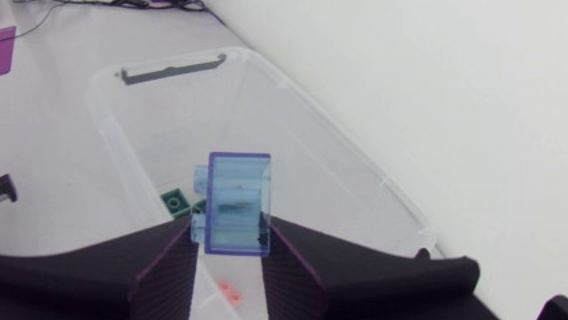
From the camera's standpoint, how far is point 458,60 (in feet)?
1.303

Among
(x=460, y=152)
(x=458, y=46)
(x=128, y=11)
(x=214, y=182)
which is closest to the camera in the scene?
(x=214, y=182)

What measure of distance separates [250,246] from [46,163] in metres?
0.404

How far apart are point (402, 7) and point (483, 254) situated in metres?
0.433

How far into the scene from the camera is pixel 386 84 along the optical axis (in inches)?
19.46

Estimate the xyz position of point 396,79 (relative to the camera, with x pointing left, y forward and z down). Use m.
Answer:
(-0.195, 0.478, -0.132)

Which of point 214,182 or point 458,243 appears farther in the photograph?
point 458,243

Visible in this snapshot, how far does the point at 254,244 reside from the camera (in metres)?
0.099

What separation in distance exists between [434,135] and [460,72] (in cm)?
11.0

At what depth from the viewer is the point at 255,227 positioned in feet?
0.333

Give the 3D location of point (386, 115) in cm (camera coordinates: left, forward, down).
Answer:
(-18.1, 50.9, -7.5)

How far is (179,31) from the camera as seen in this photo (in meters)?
0.623

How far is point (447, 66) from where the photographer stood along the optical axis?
412 mm

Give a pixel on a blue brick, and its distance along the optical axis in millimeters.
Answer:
(234, 203), 103 millimeters

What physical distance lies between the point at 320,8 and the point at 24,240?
62.5cm

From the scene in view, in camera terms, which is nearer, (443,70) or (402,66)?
(443,70)

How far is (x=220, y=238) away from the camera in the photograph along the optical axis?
9.8 centimetres

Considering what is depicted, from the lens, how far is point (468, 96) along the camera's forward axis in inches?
15.75
